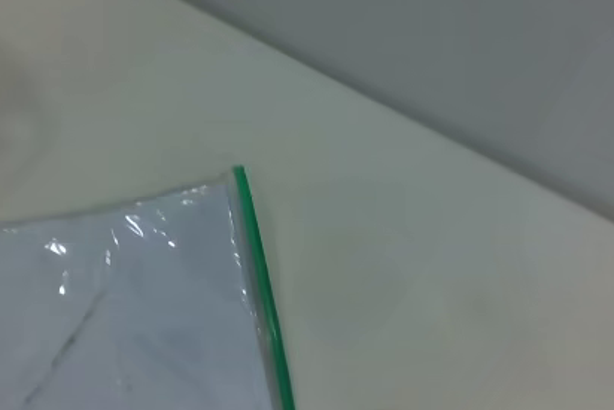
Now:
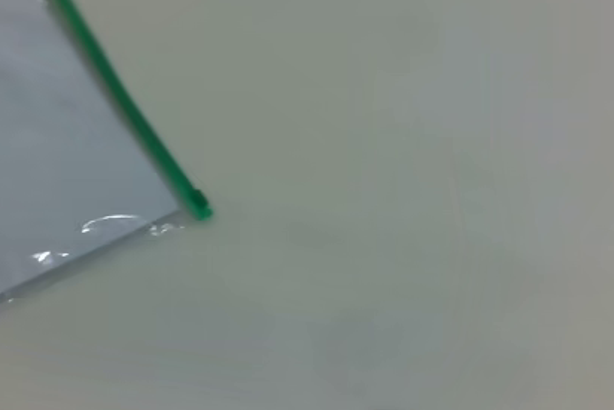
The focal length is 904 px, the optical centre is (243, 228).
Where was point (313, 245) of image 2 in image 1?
out of view
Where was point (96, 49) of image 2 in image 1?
[286, 385]
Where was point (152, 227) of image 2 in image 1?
out of view
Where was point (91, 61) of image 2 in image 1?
[279, 397]
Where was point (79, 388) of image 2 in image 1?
out of view
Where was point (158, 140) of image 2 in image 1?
out of view
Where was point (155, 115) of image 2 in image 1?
out of view
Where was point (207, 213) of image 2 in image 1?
out of view
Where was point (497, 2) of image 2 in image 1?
out of view
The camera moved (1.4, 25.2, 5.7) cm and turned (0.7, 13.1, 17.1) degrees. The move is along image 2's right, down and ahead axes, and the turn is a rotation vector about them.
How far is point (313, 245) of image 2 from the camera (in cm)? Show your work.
In image 1: out of view, so can't triangulate
Estimated depth ≈ 54.3 cm
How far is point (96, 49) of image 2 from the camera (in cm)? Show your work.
In image 1: (286, 385)
Lens distortion: small
Corrected for the turn = (286, 385) rotated by (-0.7, -13.1, -17.1) degrees = (127, 409)
Shift in y = 409 - 49 = 360 px
Pixels from centre = 409 - 228 = 181 px
Depth = (focal length × move down - pixels from centre × move ahead) / shift = (904 × 25.2 - 181 × 5.7) / 360 = (22780.8 - 1031.7) / 360 = 21749.1 / 360 = 60.4 cm
